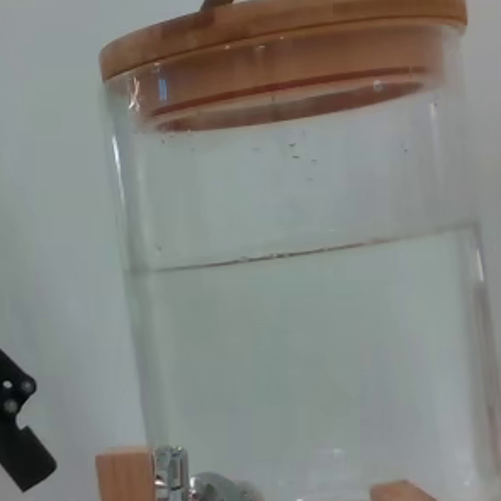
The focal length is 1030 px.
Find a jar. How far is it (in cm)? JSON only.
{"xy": [299, 218], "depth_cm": 38.8}
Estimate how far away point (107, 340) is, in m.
0.907
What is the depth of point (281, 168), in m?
0.388
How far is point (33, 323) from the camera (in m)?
1.009
